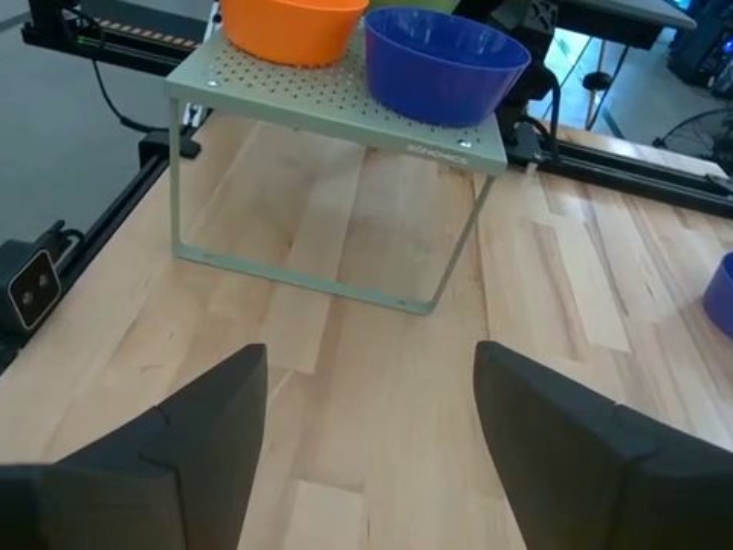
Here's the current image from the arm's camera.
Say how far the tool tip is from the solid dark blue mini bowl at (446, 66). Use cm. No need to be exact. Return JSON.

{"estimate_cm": 25}

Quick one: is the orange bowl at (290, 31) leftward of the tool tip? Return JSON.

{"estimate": true}

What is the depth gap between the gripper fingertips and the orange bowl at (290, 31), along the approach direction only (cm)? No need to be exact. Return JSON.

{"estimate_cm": 29}

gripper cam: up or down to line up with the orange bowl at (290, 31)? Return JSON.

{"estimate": "up"}

